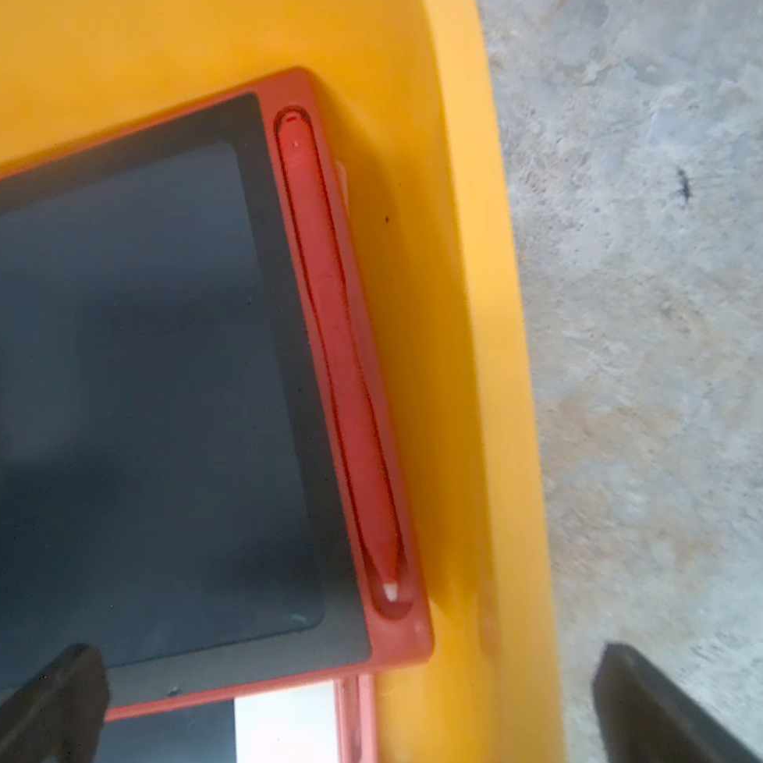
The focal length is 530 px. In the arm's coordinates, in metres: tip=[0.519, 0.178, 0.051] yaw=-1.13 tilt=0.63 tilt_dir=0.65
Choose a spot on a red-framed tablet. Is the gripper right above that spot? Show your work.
Red-framed tablet: at (16, 421)
Going straight down, the gripper lands at: (374, 647)
Error right in the image ≈ -0.086 m
Error up in the image ≈ 0.044 m
Image right, in the arm's axes = (cos(yaw), sin(yaw)) = (cos(-1.13), sin(-1.13)) = (0.427, -0.904)
Image up, in the arm's axes = (-sin(yaw), cos(yaw)) = (0.904, 0.427)
Move = error right * image right + error up * image up = -0.086 * (0.427, -0.904) + 0.044 * (0.904, 0.427) = (0.003, 0.097) m
Goal = tip + move = (0.519, 0.178) + (0.003, 0.097) = (0.522, 0.275) m
Length of the move = sqrt(0.003^2 + 0.097^2) = 0.097 m
Lined up (within 0.02 m)? 0.097 >= 0.02, so no
